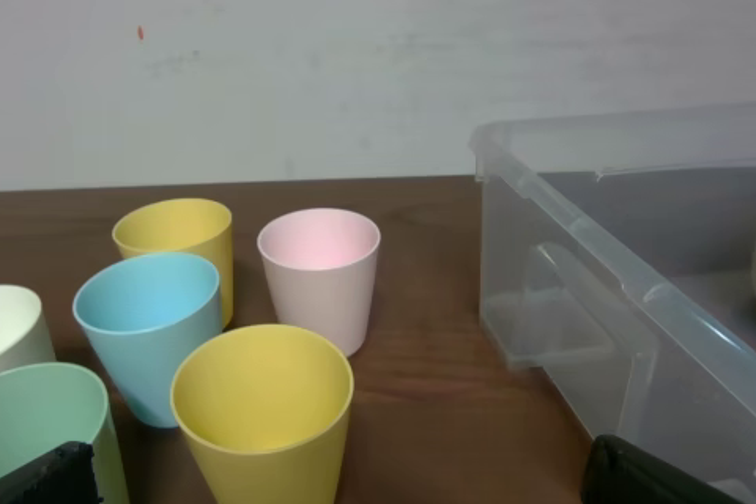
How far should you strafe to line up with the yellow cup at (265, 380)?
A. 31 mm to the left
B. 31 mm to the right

A

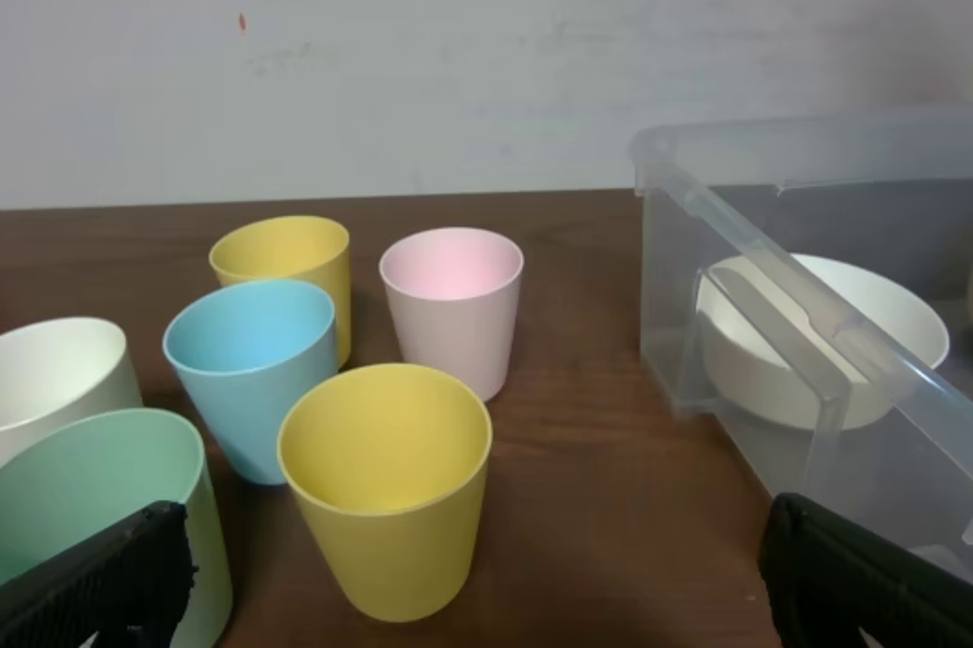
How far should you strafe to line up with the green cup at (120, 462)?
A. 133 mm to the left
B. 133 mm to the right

A

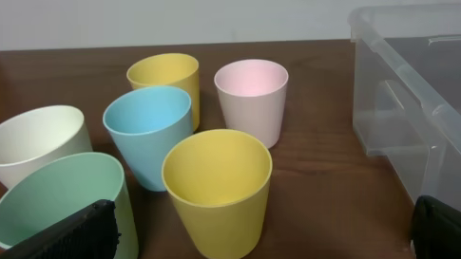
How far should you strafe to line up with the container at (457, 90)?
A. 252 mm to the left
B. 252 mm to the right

B

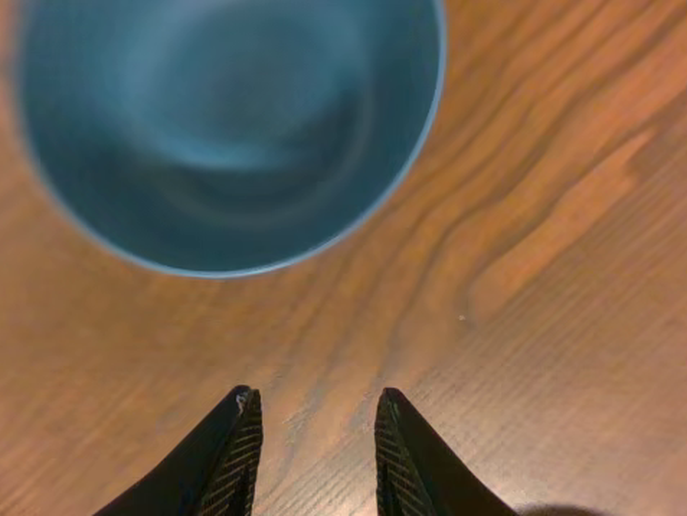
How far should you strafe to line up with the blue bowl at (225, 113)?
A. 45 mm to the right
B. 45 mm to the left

B

